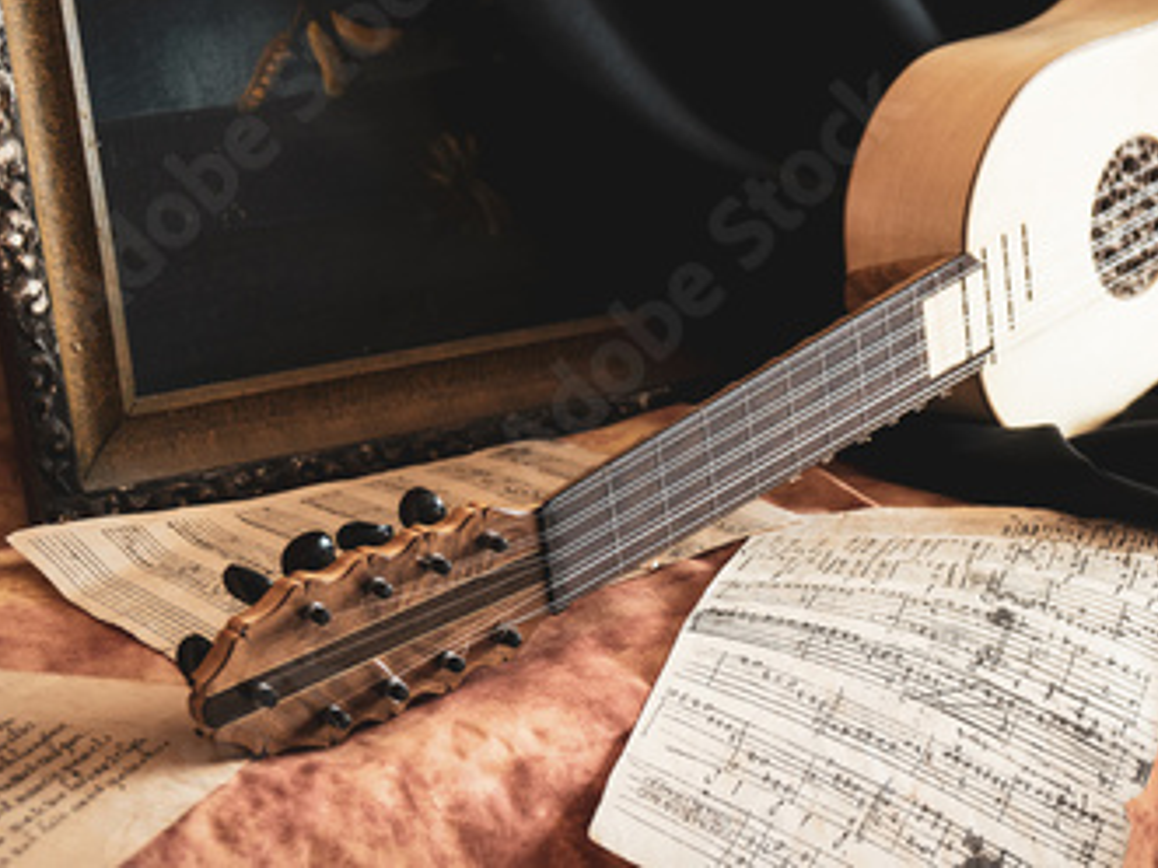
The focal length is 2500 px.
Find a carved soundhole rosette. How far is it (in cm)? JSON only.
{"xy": [1135, 218], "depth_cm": 112.2}
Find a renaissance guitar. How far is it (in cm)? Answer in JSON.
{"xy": [977, 264], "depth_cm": 106.1}
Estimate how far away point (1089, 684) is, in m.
0.949
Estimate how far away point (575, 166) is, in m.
1.205
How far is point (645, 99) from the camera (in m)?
1.192
